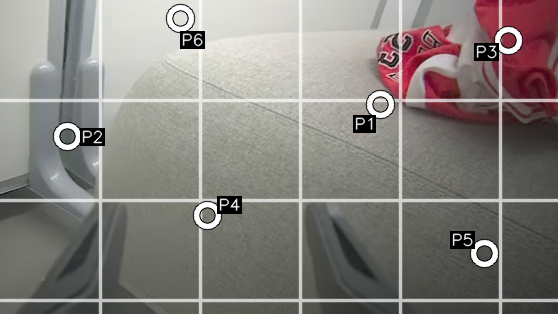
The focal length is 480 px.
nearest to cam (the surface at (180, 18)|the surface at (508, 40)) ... The surface at (508, 40).
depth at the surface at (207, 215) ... 14.6in.
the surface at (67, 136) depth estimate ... 26.9in.
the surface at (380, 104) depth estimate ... 14.0in.
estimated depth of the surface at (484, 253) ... 11.0in.
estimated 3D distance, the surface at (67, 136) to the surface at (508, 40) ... 23.3in.
